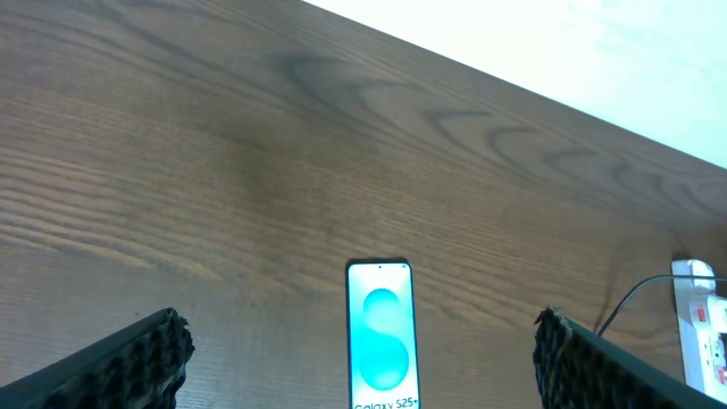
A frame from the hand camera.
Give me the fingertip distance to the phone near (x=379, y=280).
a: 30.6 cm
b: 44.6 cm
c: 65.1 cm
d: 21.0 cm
a
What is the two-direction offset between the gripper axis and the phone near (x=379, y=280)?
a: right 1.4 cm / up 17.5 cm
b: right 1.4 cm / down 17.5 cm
b
